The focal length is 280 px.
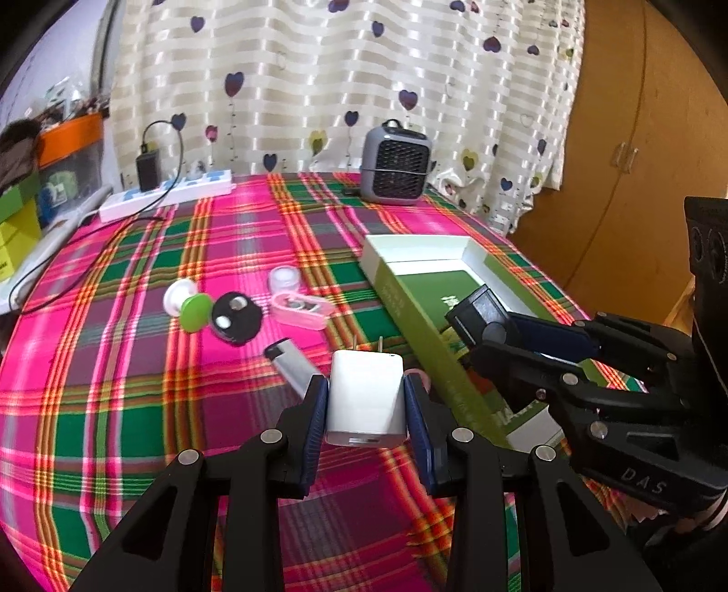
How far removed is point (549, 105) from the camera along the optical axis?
0.601m

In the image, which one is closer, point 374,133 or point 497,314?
point 497,314

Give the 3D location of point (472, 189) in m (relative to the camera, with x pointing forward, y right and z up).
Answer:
(0.849, 0.374, 0.411)

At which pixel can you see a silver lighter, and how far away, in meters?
[291,364], 0.183 meters

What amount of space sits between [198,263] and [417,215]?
1.118ft

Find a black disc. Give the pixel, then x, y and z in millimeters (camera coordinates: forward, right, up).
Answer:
[237, 313], at (197, -95, -3)

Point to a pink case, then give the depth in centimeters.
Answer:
[298,312], 21.0 centimeters

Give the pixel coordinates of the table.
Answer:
(113, 410)

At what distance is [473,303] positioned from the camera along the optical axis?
0.417ft

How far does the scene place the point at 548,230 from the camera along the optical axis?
0.885 m

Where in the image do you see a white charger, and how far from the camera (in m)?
(366, 394), 0.110 m

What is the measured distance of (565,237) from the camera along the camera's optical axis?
0.828 metres

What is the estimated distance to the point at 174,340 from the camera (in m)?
0.185

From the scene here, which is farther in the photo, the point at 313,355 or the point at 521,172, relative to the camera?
the point at 521,172

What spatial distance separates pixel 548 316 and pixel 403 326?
15.3 centimetres

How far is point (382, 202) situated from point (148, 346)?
0.393 meters

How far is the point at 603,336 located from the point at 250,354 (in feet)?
0.745

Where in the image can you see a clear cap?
(285,280)

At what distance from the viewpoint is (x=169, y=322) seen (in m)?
0.196

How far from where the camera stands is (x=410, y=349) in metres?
0.221

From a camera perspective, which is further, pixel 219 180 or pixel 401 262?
pixel 219 180

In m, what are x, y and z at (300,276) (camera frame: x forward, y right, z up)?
(0.246, -0.057, 0.030)

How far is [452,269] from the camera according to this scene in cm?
32.1
